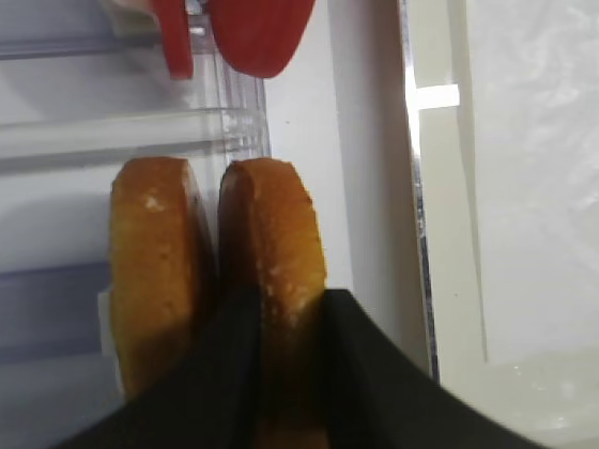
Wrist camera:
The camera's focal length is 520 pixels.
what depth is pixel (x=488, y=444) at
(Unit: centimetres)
roughly 6.2 centimetres
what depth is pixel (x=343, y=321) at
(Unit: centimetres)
roughly 9.9 centimetres
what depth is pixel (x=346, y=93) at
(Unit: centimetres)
roughly 21.6 centimetres
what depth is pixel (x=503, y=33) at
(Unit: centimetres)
roughly 22.1 centimetres
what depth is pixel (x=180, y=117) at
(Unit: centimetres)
roughly 20.6 centimetres
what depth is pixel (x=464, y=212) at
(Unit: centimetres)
roughly 22.3 centimetres
